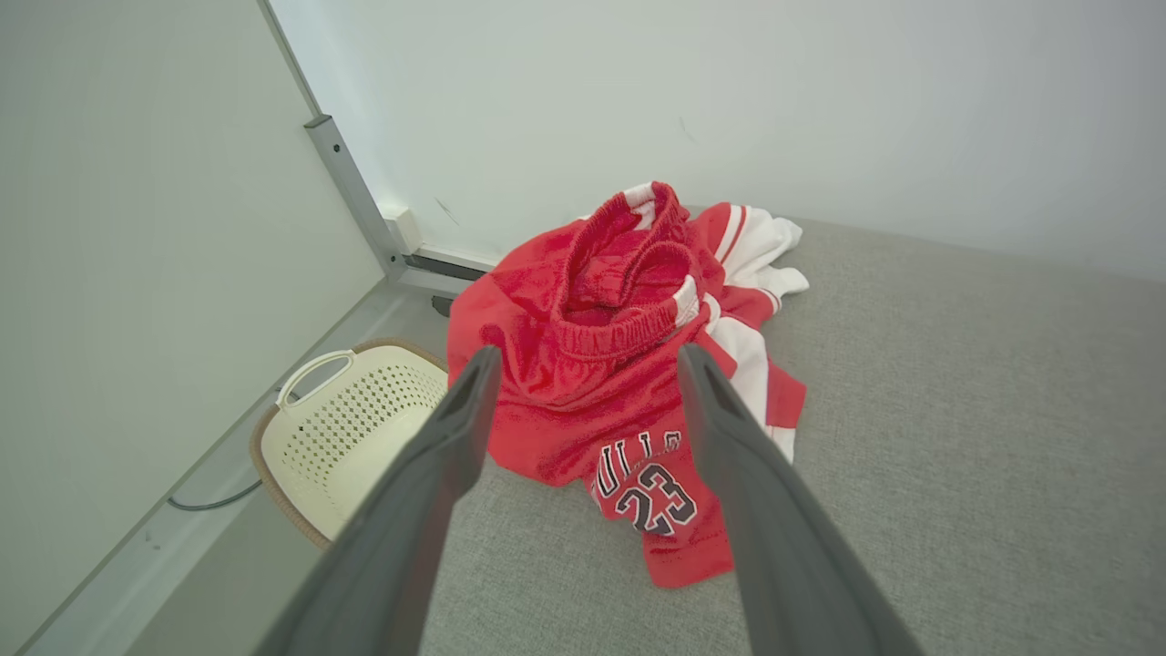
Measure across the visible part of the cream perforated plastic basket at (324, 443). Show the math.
Actual span ≈ 27.4 cm
Edges: (278, 503), (402, 342)
Span in pixels = √((402 − 278)² + (503 − 342)²) = 203 px
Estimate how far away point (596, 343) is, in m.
0.222
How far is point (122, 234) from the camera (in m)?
0.528
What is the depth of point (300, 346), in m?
0.808
